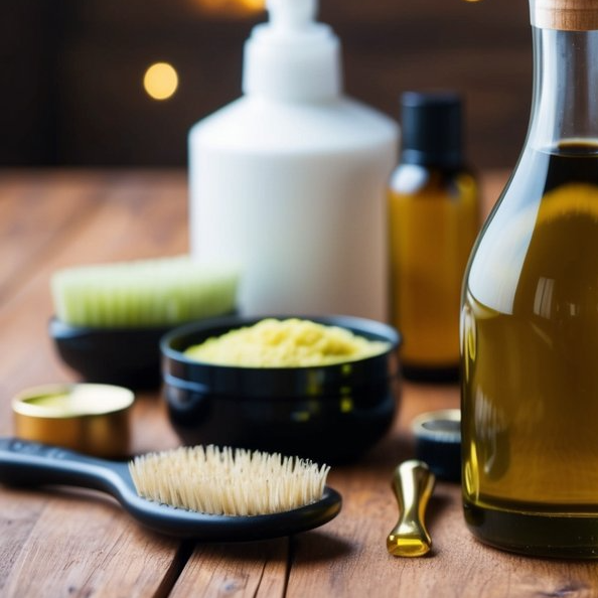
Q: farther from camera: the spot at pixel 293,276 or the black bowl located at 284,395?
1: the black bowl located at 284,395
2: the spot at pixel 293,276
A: 2: the spot at pixel 293,276
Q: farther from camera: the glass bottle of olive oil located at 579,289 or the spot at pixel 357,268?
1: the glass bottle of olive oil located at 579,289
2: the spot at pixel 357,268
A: 2: the spot at pixel 357,268
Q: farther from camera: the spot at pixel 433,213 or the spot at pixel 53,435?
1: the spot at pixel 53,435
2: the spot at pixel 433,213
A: 2: the spot at pixel 433,213
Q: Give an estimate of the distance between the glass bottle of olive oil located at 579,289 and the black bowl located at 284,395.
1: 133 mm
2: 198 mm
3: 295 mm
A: 1: 133 mm
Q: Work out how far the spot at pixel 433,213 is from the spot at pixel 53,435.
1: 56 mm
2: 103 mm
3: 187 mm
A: 3: 187 mm
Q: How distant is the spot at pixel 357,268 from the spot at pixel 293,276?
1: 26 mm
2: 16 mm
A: 1: 26 mm
